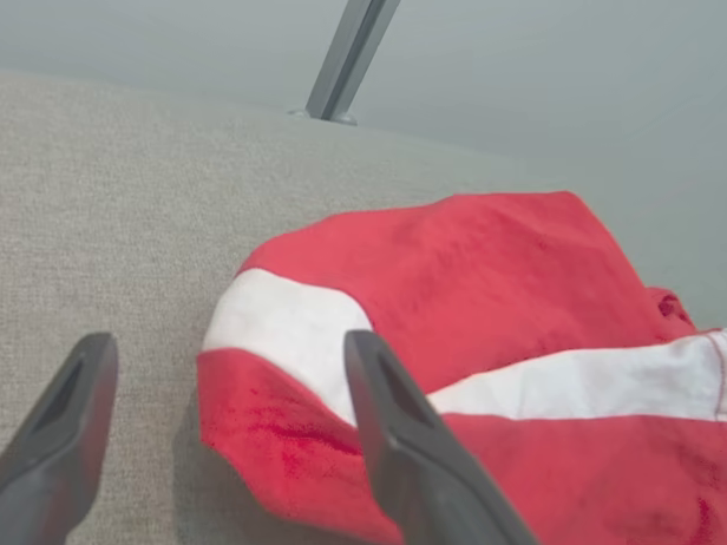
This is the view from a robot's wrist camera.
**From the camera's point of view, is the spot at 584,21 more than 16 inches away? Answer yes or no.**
Yes.

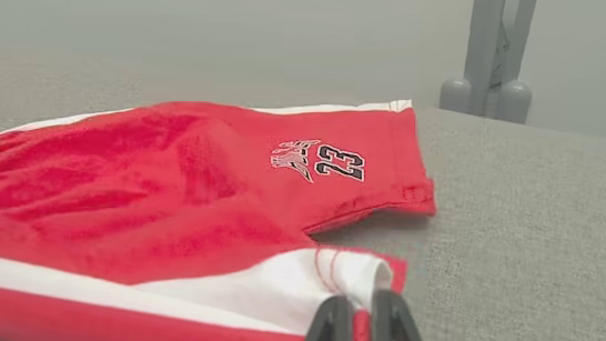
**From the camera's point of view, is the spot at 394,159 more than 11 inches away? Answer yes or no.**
Yes.

